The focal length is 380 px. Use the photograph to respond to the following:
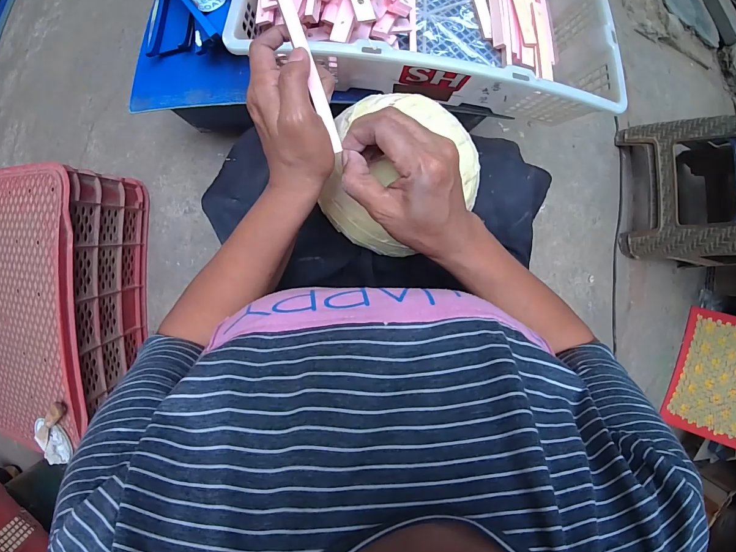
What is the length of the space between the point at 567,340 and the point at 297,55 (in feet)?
1.015

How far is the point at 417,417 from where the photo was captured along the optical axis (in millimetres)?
182

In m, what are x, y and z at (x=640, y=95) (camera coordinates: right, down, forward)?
(0.848, -0.534, 0.827)

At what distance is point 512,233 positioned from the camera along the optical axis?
0.412 m

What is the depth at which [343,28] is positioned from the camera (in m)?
0.350

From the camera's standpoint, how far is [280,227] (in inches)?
10.32

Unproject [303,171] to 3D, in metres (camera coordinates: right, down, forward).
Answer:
(-0.042, -0.068, 0.238)

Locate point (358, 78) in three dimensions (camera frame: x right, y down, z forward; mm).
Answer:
(-9, -260, 450)

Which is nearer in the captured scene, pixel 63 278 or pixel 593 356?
pixel 593 356

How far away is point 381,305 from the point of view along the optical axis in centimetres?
22.9

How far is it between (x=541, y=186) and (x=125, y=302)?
834mm

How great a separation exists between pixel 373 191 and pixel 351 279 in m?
0.152

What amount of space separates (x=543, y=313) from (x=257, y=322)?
22.8 cm

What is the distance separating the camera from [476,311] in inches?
8.64

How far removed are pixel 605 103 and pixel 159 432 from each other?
20.77 inches

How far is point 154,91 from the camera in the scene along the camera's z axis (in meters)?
0.467

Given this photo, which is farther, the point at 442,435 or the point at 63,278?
the point at 63,278

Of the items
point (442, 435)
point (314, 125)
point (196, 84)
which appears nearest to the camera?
point (442, 435)

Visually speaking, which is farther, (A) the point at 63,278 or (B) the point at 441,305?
(A) the point at 63,278

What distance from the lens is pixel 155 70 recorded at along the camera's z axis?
464 mm

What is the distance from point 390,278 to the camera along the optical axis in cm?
40.4

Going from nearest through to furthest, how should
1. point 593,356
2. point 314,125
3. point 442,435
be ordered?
point 442,435
point 314,125
point 593,356

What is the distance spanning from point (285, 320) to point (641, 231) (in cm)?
95.0
